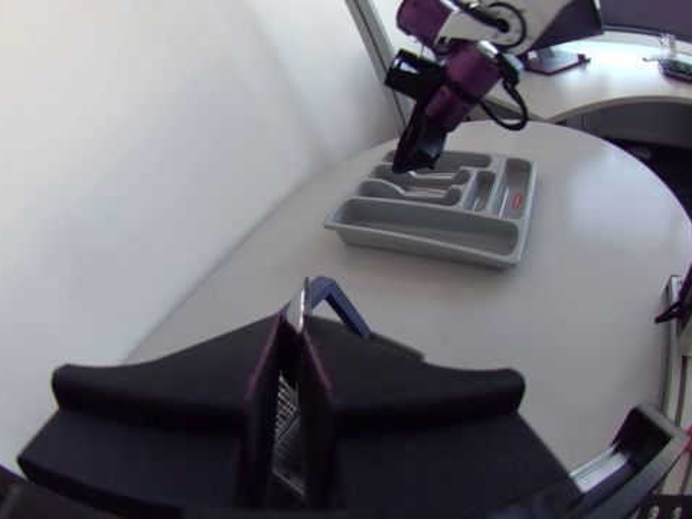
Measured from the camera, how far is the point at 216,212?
741 mm

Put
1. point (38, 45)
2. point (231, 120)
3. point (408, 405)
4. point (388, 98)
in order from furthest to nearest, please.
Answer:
1. point (388, 98)
2. point (231, 120)
3. point (38, 45)
4. point (408, 405)

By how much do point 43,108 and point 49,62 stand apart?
0.102 m

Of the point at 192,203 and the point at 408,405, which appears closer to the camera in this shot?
the point at 408,405

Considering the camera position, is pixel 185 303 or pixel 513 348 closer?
pixel 513 348

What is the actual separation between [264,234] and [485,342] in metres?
0.575

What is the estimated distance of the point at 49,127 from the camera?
0.393 metres

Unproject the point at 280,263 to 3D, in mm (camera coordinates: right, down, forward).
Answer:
(-136, 8, 670)

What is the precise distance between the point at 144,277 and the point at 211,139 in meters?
0.362

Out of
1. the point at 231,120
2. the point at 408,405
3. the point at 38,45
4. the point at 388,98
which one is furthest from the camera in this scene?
the point at 388,98

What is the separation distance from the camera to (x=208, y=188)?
0.710 metres

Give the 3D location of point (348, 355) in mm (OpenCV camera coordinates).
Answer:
(1, 19, 63)

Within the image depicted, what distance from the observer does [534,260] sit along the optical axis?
442mm

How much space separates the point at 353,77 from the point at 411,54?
0.852 m

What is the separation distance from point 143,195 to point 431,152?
0.581m

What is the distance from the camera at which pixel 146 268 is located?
62.3 centimetres

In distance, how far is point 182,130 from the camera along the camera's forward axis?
62.8 cm

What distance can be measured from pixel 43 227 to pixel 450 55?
0.720m

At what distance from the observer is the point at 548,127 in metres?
0.673

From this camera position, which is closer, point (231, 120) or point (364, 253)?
point (364, 253)

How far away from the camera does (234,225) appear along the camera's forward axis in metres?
0.786

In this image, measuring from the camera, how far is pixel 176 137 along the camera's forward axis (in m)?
0.622

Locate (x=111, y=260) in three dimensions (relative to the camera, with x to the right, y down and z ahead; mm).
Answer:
(-484, 10, 556)
